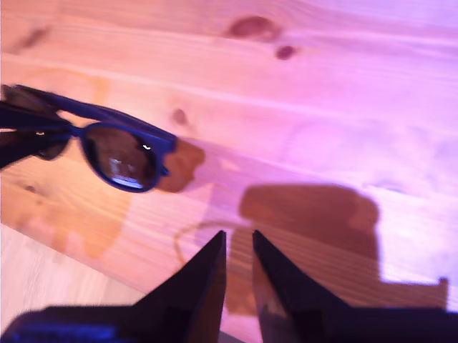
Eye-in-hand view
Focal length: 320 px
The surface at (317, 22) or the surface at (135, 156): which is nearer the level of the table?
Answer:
It's the surface at (317, 22).
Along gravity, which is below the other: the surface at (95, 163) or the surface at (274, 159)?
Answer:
It's the surface at (274, 159).
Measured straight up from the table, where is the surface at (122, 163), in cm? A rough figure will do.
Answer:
Its height is 7cm.
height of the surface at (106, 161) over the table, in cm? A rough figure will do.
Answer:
Its height is 7cm.
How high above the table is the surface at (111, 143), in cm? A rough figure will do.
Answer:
It's 8cm up.
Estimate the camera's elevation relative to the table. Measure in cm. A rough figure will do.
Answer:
It's 24cm up.
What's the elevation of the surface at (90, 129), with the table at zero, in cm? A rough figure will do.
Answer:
Its height is 9cm.
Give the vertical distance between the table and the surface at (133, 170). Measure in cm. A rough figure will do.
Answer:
It's 7cm up.
